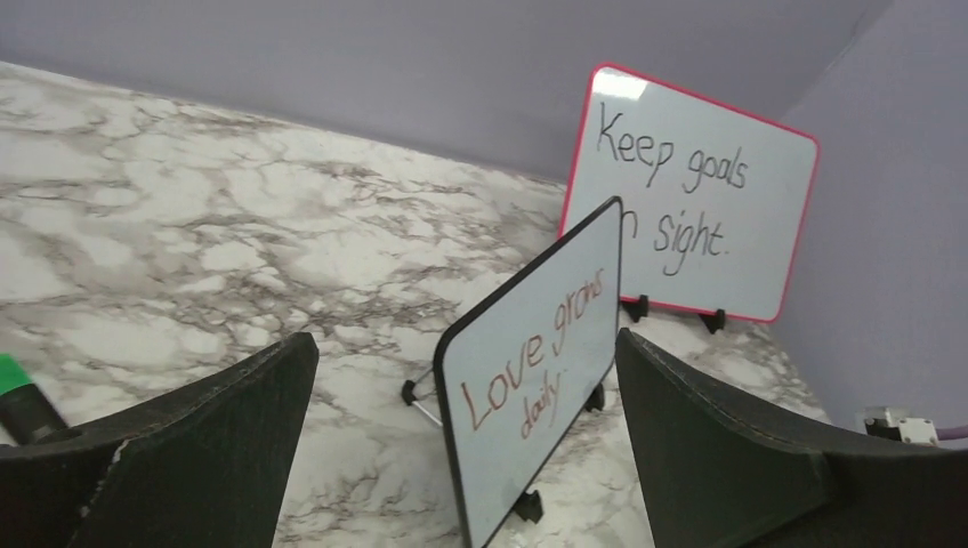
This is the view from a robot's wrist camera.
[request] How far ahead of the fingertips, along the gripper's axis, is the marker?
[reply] 59 millimetres
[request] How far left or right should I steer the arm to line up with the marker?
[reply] left 299 millimetres
